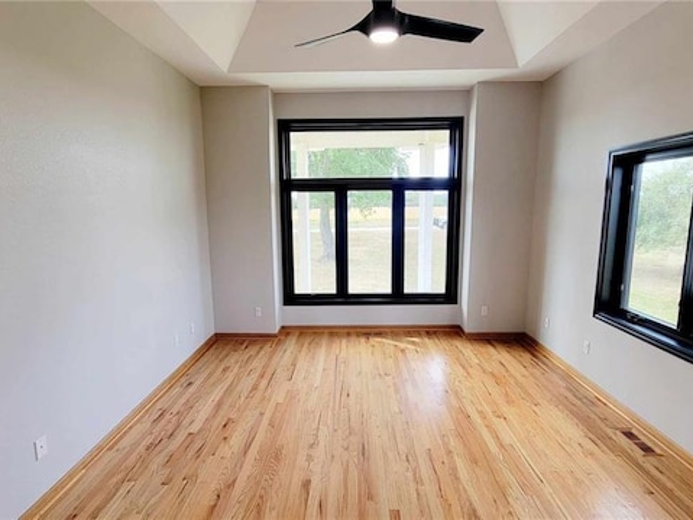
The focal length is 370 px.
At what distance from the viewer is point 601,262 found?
2.90m

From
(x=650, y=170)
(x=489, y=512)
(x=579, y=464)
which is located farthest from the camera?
(x=650, y=170)

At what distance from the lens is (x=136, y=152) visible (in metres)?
2.69

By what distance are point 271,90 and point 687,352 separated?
13.2 feet

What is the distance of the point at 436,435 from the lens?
2415 millimetres

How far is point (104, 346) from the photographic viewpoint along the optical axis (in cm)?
236

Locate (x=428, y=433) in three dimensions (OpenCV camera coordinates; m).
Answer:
(0.54, 1.14, 2.43)

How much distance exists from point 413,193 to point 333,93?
55.2 inches

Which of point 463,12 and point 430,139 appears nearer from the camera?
point 463,12

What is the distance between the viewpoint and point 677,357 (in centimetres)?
219

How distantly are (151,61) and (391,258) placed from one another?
2985 mm

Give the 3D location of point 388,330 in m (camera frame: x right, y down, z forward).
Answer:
(0.50, 0.84, 4.40)

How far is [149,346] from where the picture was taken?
2886mm

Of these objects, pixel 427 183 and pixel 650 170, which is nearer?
pixel 650 170

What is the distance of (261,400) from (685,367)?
276cm

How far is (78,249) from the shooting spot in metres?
2.12

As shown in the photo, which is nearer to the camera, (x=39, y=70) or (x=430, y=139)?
(x=39, y=70)

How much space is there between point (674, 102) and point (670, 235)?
82cm

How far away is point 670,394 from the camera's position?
2246mm

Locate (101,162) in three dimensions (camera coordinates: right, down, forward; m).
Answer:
(-1.53, -0.61, 2.32)

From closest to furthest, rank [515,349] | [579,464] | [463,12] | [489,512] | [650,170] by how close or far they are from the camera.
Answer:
1. [489,512]
2. [579,464]
3. [650,170]
4. [463,12]
5. [515,349]

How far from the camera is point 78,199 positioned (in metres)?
2.12

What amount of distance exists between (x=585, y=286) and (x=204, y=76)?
3.85m
